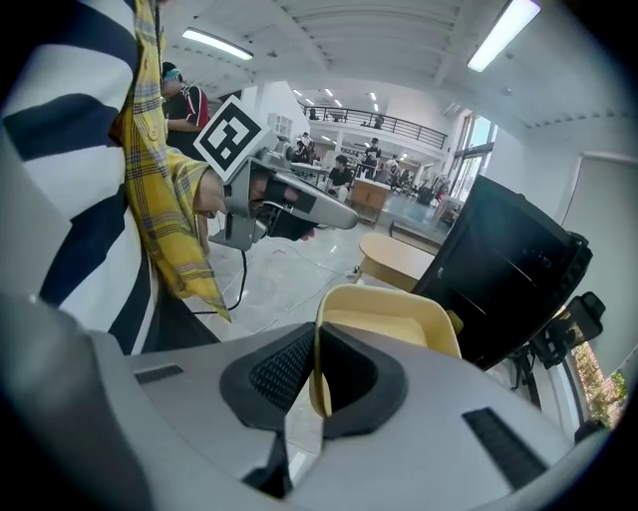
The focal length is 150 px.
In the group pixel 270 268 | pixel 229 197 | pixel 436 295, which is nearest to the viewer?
pixel 229 197

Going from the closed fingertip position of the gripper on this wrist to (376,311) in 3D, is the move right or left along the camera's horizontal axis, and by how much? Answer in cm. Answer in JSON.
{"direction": "right", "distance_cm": 6.6}

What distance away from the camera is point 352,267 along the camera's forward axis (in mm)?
1505

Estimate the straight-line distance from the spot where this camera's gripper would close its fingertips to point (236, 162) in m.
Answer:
0.158

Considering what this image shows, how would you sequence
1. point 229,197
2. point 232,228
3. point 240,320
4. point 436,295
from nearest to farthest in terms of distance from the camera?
point 229,197, point 232,228, point 436,295, point 240,320

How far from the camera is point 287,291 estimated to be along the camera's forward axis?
1105 millimetres

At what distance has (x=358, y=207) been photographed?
2581mm

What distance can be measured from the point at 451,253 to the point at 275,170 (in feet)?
1.732

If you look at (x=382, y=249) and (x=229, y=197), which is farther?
(x=382, y=249)

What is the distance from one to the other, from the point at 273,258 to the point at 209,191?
4.163ft

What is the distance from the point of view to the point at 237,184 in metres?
0.129

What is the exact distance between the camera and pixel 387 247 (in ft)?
3.684

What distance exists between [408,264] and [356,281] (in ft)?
1.305

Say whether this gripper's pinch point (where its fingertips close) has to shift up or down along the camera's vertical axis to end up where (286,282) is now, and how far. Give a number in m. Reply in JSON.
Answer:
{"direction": "down", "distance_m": 0.178}

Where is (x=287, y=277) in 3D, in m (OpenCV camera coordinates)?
(-0.270, 0.198, 1.221)

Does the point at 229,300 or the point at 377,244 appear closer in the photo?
the point at 229,300

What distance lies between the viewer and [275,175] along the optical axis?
0.138 meters

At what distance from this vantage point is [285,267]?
4.319 feet

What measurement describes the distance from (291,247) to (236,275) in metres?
0.667

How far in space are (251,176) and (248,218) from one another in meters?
0.044

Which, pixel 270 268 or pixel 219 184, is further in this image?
pixel 270 268

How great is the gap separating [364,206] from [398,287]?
75.00 inches

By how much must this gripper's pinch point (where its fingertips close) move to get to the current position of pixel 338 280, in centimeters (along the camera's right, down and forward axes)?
(16.8, 18.5, 120.7)

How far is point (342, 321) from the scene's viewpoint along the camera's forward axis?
0.457 ft

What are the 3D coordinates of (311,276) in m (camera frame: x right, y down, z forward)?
(-0.075, 0.198, 1.288)

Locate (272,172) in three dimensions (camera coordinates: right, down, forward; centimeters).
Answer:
(-4.7, -8.1, 13.6)

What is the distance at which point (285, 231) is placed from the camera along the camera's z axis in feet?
0.654
